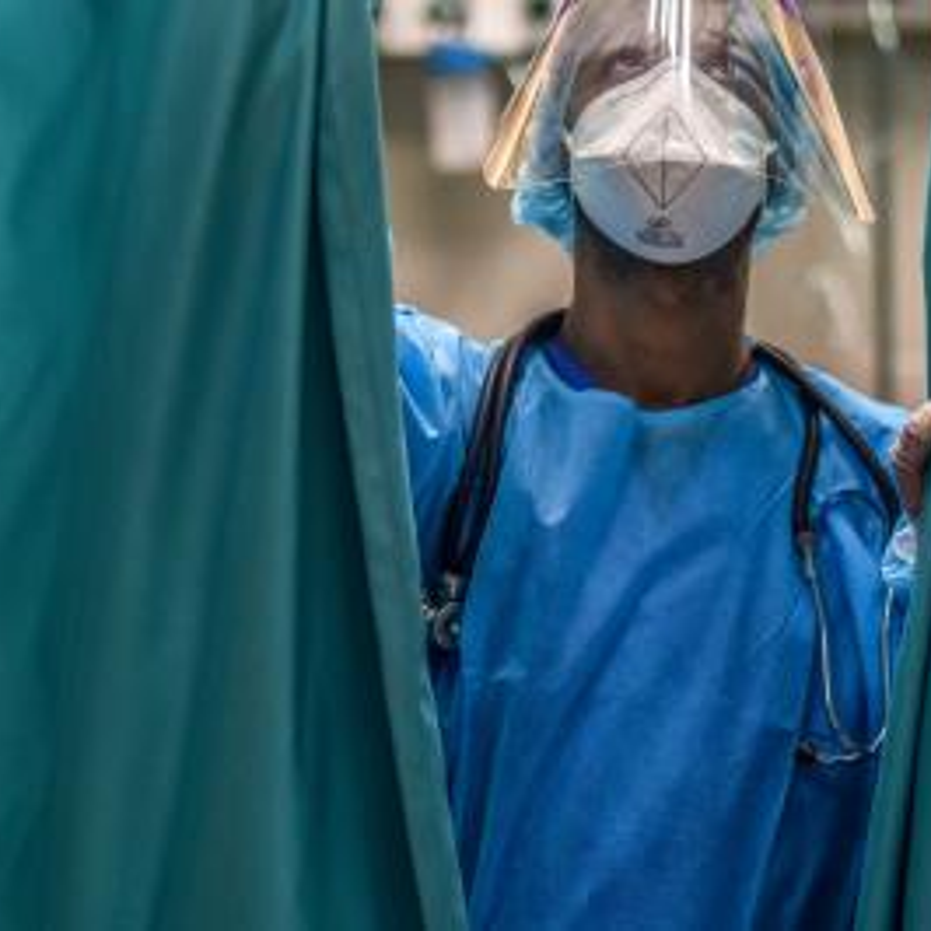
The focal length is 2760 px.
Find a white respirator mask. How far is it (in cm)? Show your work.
Position in the image: (670, 166)
Edges: (568, 145), (764, 187)
Size in pixels = sqrt((764 - 568)^2 + (187 - 145)^2) = 200 px
Real size: about 13.7 cm
Distance from the camera = focal length * real size / size in pixels = 2760 * 13.7 / 200 = 189.1 cm
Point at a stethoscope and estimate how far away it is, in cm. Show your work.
Position in the image: (803, 533)
Edges: (463, 467), (890, 596)
Size in pixels = sqrt((890 - 463)^2 + (596 - 467)^2) = 446 px
Real size: about 30.4 cm
Distance from the camera = focal length * real size / size in pixels = 2760 * 30.4 / 446 = 188.1 cm
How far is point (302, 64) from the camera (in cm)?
153.8
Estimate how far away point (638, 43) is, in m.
1.916
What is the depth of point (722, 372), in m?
2.019
